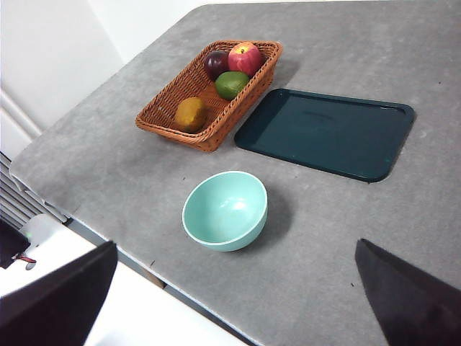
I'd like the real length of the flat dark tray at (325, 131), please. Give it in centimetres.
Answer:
About 27.0 centimetres.
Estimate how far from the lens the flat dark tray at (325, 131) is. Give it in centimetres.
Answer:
About 54.1 centimetres.
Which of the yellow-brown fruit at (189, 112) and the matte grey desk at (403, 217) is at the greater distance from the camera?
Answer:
The yellow-brown fruit.
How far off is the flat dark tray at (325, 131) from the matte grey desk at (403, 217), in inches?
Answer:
About 7.5 inches.
